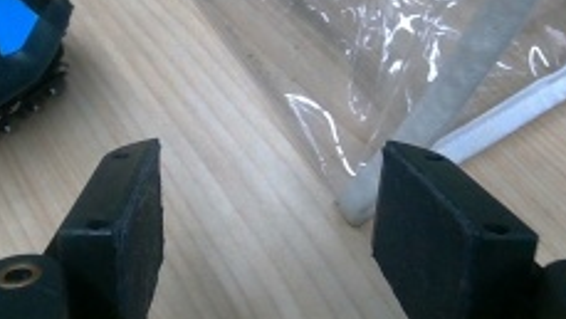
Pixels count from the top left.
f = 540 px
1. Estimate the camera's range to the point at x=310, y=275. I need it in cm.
Maybe 15.5 cm.
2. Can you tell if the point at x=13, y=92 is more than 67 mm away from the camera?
yes
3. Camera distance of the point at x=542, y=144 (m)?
0.197 m, roughly.
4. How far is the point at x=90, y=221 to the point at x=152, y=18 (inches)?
Just about 5.5 in.
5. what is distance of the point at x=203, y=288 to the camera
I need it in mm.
About 147 mm from the camera.
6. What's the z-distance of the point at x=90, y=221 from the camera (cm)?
About 7.0 cm.
